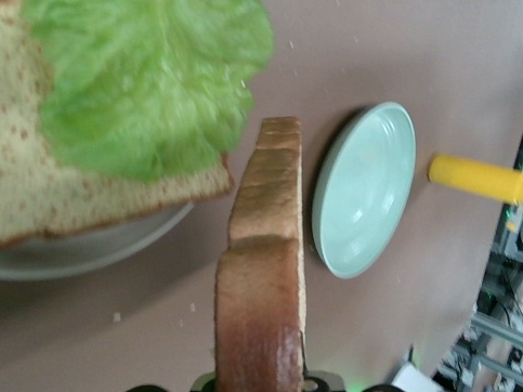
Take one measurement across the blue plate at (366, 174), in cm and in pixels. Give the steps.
True span ≈ 19.7 cm
Edge pixels: (334, 273), (391, 103)
Span in pixels = √((391 - 334)² + (273 - 103)²) = 179 px
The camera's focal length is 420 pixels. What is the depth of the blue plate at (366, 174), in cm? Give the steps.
Depth = focal length × true span / span in pixels = 420 × 19.7 / 179 = 46.2 cm
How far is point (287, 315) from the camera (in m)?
0.08
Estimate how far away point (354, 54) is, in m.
0.41
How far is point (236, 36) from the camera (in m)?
0.24
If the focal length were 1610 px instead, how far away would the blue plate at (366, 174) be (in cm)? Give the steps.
Depth = focal length × true span / span in pixels = 1610 × 19.7 / 179 = 177.2 cm
